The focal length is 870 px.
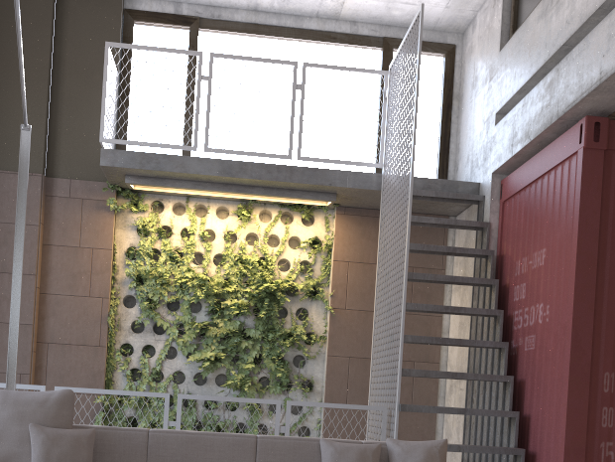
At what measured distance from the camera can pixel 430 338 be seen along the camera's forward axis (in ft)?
24.0

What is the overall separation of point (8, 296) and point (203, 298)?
1.96 metres

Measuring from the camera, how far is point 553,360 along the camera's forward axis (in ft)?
21.7

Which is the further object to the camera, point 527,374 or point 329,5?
point 329,5

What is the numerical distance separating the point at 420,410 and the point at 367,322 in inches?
97.3

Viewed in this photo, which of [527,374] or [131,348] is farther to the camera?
[131,348]

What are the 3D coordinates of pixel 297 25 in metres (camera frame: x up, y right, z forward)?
(2.15, -0.11, 9.93)

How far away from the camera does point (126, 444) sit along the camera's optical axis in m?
4.81

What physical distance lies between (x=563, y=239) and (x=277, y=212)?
363 centimetres

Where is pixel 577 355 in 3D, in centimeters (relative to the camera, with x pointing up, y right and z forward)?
(-89, 196, 626)

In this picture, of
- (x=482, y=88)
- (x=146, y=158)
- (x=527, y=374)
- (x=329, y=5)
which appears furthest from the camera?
(x=329, y=5)

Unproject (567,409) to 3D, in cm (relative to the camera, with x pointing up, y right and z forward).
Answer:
(-128, 189, 617)

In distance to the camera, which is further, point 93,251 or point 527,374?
point 93,251

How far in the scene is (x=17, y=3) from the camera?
518 centimetres

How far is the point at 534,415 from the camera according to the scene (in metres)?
6.86

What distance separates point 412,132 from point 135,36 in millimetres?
3780

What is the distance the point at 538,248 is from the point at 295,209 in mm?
2997

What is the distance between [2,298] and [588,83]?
230 inches

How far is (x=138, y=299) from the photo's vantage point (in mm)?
9216

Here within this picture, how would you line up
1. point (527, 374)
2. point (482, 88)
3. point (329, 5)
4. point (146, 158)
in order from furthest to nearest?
point (329, 5) → point (482, 88) → point (146, 158) → point (527, 374)

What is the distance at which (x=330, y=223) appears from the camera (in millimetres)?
9574

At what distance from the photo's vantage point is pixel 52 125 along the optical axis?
9.35 m

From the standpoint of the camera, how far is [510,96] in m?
8.13
